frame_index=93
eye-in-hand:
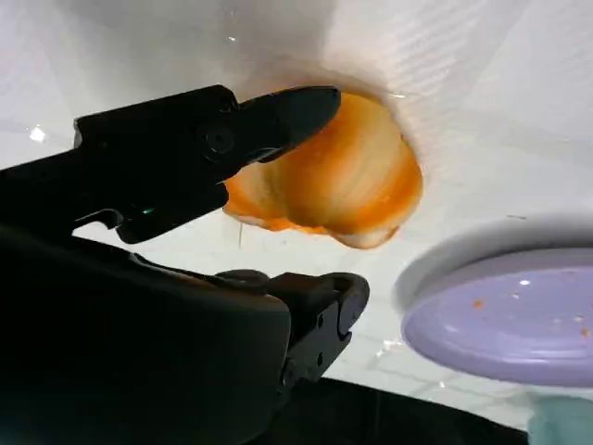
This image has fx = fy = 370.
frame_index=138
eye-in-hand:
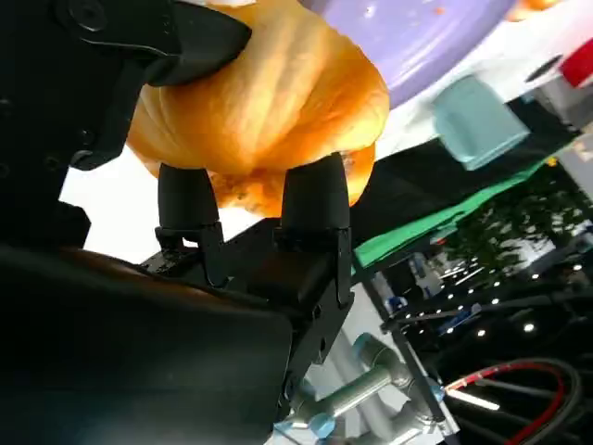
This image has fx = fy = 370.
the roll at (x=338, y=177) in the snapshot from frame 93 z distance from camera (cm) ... 14.4
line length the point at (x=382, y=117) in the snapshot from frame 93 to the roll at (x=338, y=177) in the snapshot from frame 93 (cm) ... 2.9
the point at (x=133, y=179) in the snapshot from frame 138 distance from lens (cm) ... 28.1
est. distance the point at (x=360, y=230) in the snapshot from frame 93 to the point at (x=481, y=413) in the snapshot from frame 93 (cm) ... 48.7
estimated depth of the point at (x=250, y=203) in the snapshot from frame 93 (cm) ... 16.9
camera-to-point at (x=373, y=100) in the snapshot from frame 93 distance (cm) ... 15.5
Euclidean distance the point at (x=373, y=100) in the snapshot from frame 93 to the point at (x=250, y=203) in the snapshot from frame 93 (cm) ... 7.1
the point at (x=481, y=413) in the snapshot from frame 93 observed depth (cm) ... 50.1
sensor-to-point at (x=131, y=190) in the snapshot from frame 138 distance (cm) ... 29.3
